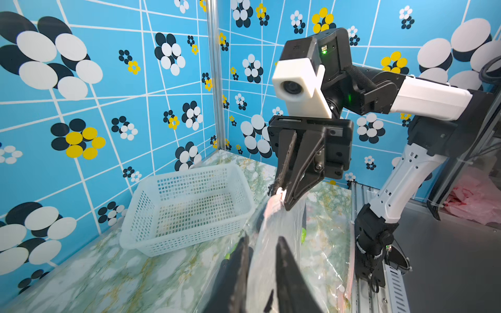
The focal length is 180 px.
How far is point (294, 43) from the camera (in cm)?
16.3
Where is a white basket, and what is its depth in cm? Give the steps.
Location: (190, 206)
Edge pixels: (173, 172), (193, 244)
Size in pixels = √((193 − 173)² + (244 − 172)²) = 75 px
Actual size ≈ 25.6 cm
Depth = focal length × actual size ÷ size in pixels = 180 × 25.6 ÷ 75 = 61.4 cm
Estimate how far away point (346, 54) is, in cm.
23.6
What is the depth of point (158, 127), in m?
0.690
